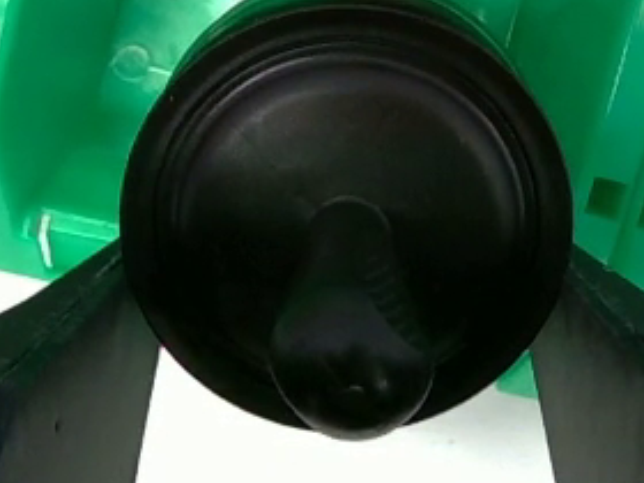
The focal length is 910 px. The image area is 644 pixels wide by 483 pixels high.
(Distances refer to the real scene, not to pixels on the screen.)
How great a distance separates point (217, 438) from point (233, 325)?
0.474 feet

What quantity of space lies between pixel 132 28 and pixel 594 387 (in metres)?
0.155

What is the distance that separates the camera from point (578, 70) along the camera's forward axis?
0.168 meters

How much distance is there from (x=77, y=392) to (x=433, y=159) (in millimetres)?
49

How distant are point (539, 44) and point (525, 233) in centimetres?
10.0

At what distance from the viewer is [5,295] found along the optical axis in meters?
0.242

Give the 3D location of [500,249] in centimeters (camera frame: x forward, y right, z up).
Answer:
(11.1, 2.2, -0.1)

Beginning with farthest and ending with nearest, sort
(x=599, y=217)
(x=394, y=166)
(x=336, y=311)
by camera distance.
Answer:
(x=599, y=217), (x=394, y=166), (x=336, y=311)

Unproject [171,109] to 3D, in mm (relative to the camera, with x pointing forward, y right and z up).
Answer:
(107, -18, 16)

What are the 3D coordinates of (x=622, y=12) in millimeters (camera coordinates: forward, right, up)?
(153, 52, 40)

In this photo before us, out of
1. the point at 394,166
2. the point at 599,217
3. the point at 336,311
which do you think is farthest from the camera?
the point at 599,217

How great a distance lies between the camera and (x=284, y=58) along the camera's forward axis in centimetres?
10.2

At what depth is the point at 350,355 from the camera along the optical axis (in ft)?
0.270

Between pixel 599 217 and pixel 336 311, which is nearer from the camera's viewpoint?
pixel 336 311

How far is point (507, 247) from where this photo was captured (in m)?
0.111

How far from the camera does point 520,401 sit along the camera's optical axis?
252mm

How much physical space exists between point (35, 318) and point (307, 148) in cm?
3.7

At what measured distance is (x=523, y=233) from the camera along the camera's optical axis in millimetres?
111

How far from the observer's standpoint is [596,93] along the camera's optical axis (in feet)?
0.514

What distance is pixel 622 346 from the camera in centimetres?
9.7
